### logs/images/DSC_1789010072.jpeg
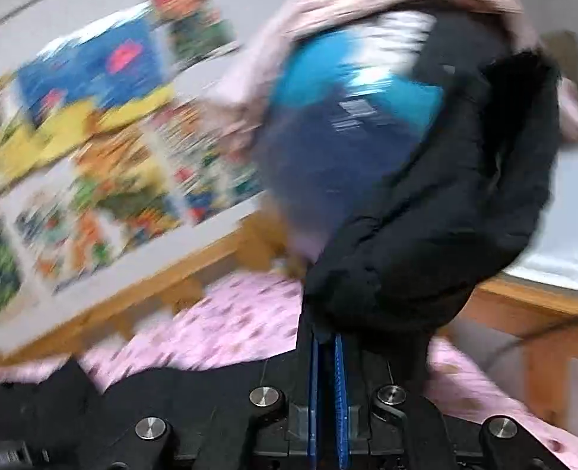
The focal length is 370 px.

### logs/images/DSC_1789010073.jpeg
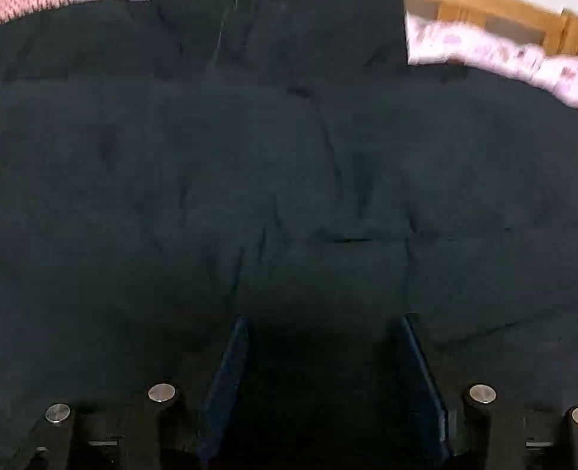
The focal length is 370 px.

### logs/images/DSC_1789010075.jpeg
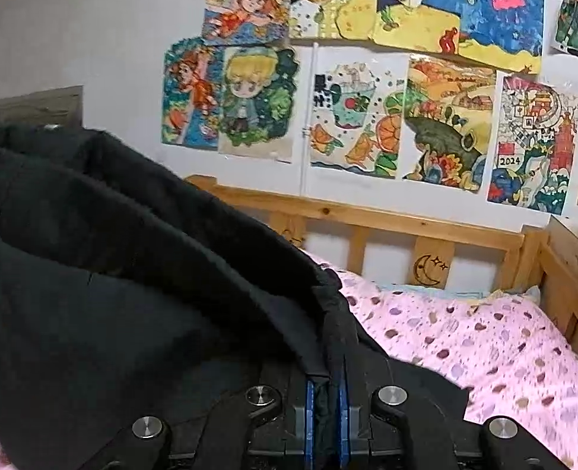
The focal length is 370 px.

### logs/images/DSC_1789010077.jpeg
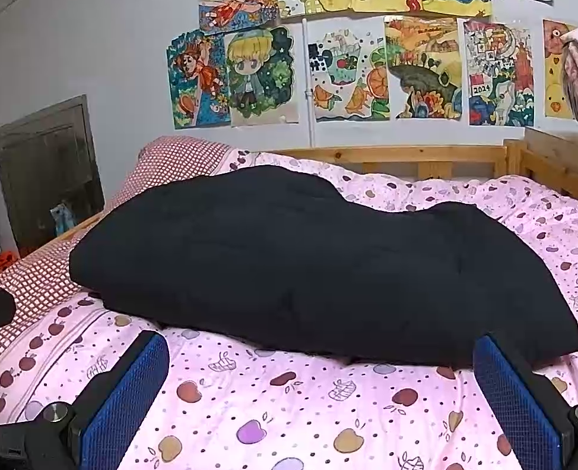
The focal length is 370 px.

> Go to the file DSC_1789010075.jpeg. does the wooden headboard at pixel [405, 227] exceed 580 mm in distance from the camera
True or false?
true
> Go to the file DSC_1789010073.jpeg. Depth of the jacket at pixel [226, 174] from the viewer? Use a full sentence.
The distance from the camera to the jacket at pixel [226, 174] is 156 mm.
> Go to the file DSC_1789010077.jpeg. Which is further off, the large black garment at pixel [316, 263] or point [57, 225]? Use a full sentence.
Checking the large black garment at pixel [316, 263] against point [57, 225], the farther from the camera turns out to be point [57, 225].
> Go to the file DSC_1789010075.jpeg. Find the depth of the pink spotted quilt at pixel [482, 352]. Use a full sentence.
From the look of it, the pink spotted quilt at pixel [482, 352] is 452 mm from the camera.
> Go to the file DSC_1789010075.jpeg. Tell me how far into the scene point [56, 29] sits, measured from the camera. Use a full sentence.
The estimated depth of point [56, 29] from the camera is 1256 mm.
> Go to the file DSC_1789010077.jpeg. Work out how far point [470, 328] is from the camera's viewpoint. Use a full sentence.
From the lens, point [470, 328] is about 236 mm away.
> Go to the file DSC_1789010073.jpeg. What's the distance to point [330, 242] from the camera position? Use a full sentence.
In camera coordinates, point [330, 242] has a depth of 144 mm.
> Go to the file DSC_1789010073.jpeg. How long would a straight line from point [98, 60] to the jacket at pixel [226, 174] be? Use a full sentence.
Taking depth into account, point [98, 60] and the jacket at pixel [226, 174] are 184 mm apart.
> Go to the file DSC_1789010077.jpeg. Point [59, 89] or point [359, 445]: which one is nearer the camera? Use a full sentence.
Between point [59, 89] and point [359, 445], the one that comes first in depth is point [359, 445].
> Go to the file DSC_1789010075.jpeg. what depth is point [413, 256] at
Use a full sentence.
The picture puts point [413, 256] at a depth of 1009 mm.
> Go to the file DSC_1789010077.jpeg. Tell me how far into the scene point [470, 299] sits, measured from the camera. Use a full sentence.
Point [470, 299] appears at a camera distance of 243 mm.
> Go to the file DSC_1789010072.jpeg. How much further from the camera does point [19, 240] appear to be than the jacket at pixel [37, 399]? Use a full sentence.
The depth of point [19, 240] minus the depth of the jacket at pixel [37, 399] comes out to 497 mm.
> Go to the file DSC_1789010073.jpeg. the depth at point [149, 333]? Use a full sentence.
The depth at point [149, 333] is 120 mm.
